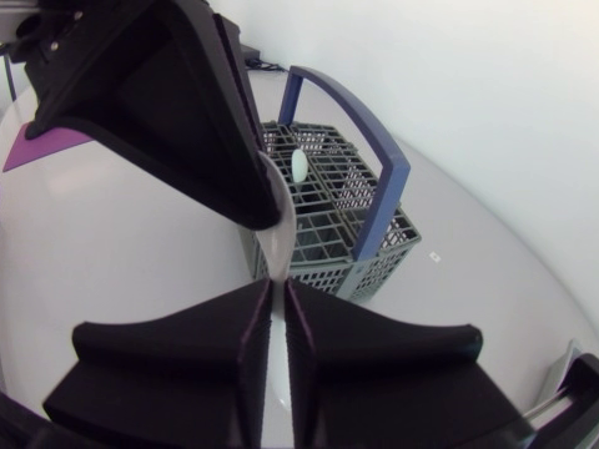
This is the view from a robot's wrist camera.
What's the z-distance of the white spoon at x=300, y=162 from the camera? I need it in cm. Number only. 27.3
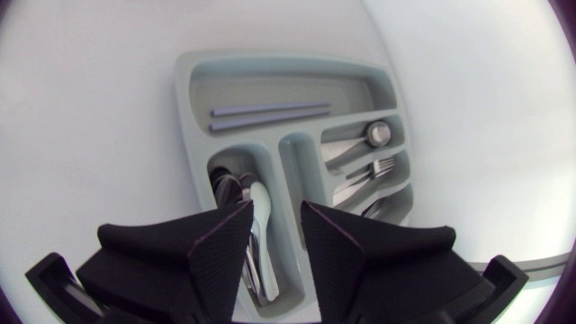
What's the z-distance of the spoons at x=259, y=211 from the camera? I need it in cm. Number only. 18.9
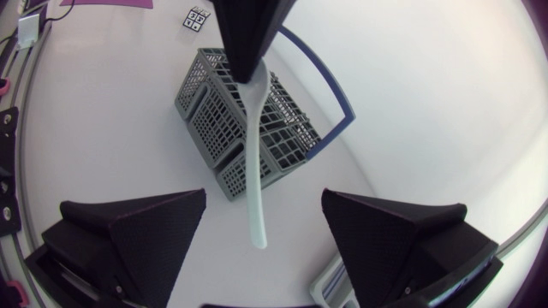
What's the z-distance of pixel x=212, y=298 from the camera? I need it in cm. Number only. 18.6
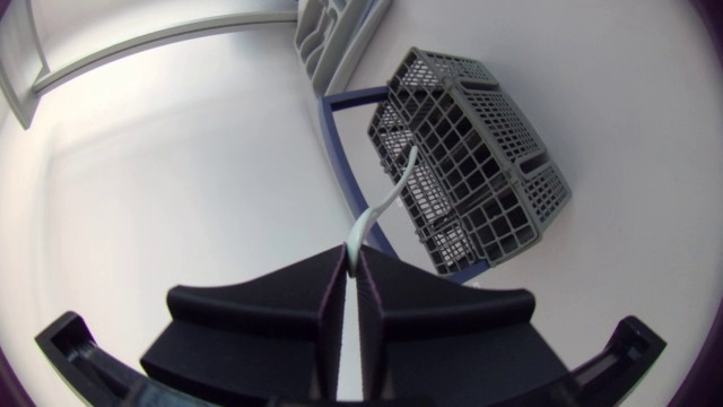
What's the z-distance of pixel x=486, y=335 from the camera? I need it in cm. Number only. 3.8
